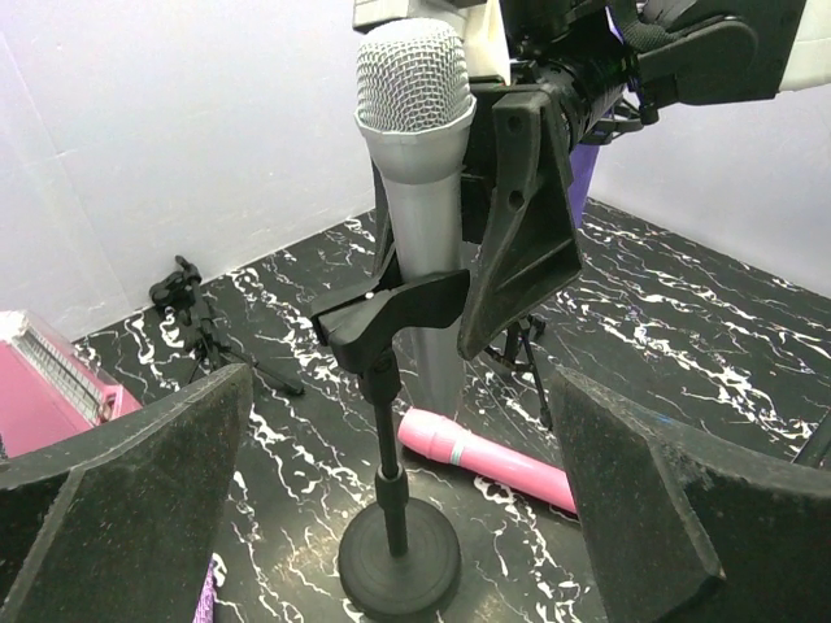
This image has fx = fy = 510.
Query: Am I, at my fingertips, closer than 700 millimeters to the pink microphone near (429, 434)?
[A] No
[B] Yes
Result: [B] Yes
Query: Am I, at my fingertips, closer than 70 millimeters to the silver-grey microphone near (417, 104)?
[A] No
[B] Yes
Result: [A] No
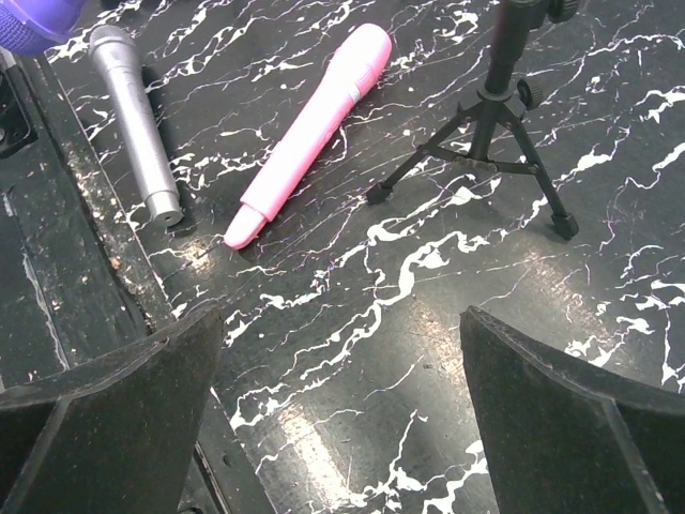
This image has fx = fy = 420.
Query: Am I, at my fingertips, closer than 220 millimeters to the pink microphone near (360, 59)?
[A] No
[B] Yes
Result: [A] No
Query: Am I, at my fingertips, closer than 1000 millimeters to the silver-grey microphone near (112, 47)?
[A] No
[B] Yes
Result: [B] Yes
